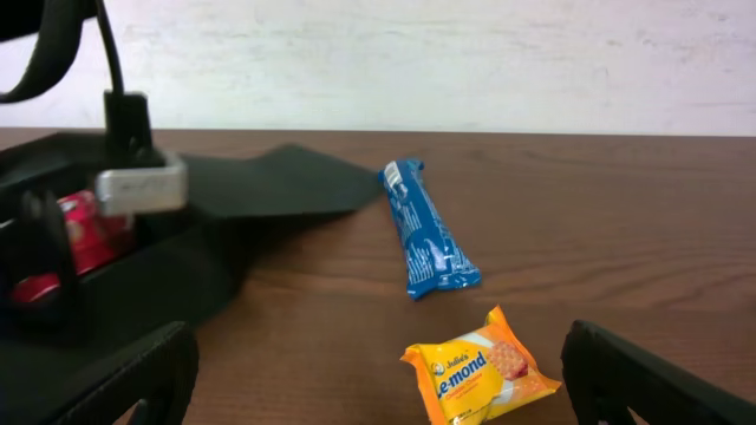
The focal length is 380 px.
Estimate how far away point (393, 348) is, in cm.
27.2
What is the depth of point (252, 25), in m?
0.55
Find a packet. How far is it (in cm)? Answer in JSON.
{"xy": [440, 267], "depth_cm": 30.0}
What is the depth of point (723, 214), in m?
0.40
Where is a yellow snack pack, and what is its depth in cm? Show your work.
Pixel: (481, 378)
Edge pixels: (423, 396), (526, 349)
Span in the image = √((526 − 423)² + (396 − 349)²) = 113 px
Physical span ≈ 7.4 cm
Distance from the camera = focal length × physical span / span in the image = 380 × 7.4 / 113 = 24.9 cm
